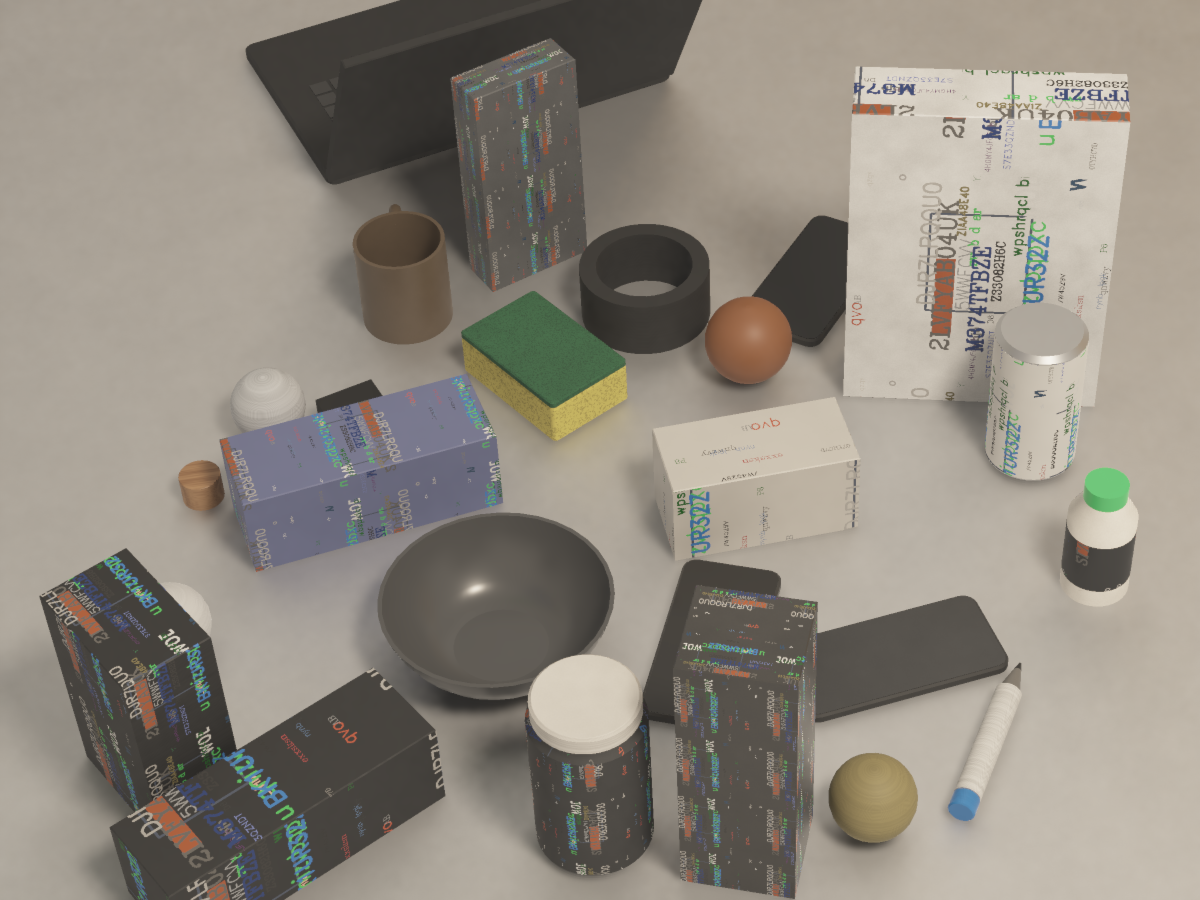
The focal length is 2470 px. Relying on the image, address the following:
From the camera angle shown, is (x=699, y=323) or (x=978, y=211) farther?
(x=699, y=323)

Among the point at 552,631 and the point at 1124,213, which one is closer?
the point at 552,631

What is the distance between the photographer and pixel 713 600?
1.463m

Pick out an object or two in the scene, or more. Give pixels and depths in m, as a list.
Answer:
- phone (811, 280): 1.974 m

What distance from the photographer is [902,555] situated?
1764 millimetres

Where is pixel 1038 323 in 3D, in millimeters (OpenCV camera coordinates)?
(311, -90, 1753)

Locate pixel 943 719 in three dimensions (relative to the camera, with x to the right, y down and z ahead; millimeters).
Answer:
(230, 180, 1654)

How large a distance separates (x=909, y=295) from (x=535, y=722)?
49.7 cm

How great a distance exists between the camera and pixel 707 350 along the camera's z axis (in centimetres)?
188.1

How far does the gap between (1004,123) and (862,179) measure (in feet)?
0.357

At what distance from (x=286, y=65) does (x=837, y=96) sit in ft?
1.617

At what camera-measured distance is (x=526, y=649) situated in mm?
1710

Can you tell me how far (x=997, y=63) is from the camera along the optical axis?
7.184 feet

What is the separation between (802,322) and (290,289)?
0.417 metres

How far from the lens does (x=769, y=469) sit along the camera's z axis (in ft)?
5.685

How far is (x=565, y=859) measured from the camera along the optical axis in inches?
61.56

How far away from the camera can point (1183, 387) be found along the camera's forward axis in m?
1.877

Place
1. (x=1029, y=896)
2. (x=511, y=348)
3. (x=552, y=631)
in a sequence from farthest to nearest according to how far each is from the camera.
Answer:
(x=511, y=348) > (x=552, y=631) > (x=1029, y=896)
